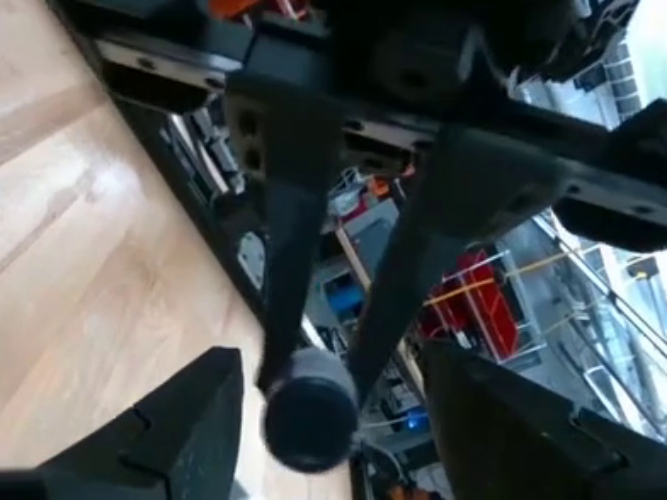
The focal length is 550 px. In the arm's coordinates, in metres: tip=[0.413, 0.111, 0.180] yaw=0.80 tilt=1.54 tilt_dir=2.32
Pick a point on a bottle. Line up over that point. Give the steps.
Bottle: pixel (307, 414)
Going straight down, the gripper lands at: (318, 366)
Error right in the picture ≈ 0.003 m
Error up in the picture ≈ -0.008 m
Picture right, in the arm's axes = (cos(yaw), sin(yaw)) = (cos(0.80), sin(0.80)) = (0.697, 0.717)
Picture up, in the arm's axes = (-sin(yaw), cos(yaw)) = (-0.717, 0.697)
Move = error right × picture right + error up × picture up = 0.003 × (0.697, 0.717) + (-0.008) × (-0.717, 0.697) = (0.008, -0.003) m
Goal = tip + move = (0.413, 0.111) + (0.008, -0.003) = (0.421, 0.108) m
Distance to move = √(0.008² + (-0.003)²) = 0.009 m
Lined up before the move (within 0.02 m)? 0.009 < 0.02, so yes
